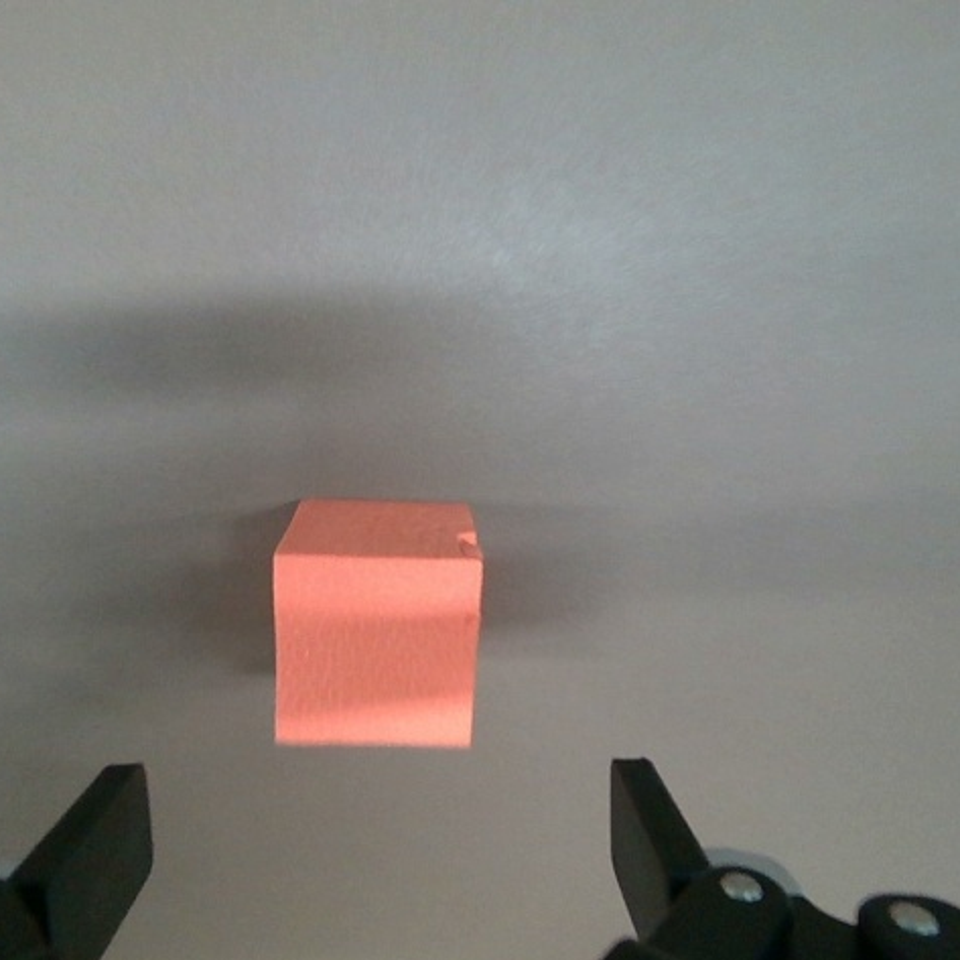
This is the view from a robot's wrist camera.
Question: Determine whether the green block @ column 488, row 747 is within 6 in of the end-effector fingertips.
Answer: Not found.

